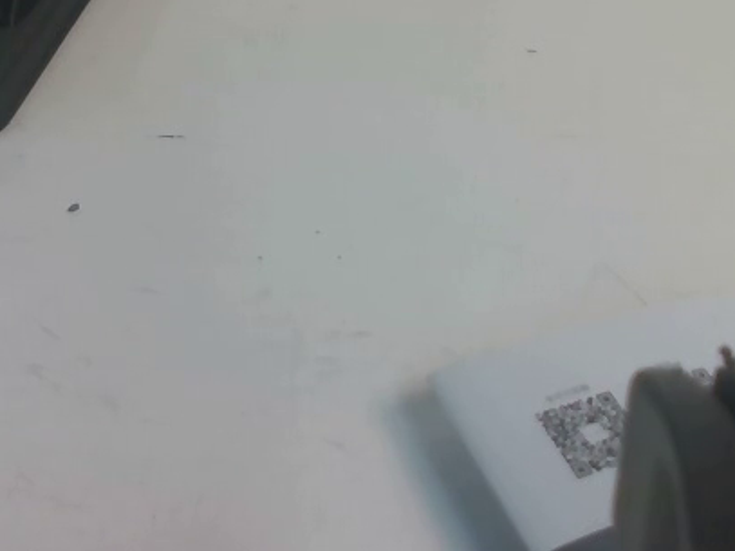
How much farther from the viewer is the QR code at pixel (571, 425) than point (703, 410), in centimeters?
About 16.5 cm
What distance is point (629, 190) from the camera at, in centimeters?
About 35.8 cm
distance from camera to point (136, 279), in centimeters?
About 31.5 cm
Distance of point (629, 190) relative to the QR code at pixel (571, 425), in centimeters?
About 11.4 cm
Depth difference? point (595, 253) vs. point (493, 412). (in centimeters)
About 6.3 cm
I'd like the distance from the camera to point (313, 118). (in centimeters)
About 38.0 cm
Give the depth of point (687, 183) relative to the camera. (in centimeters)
About 36.3 cm
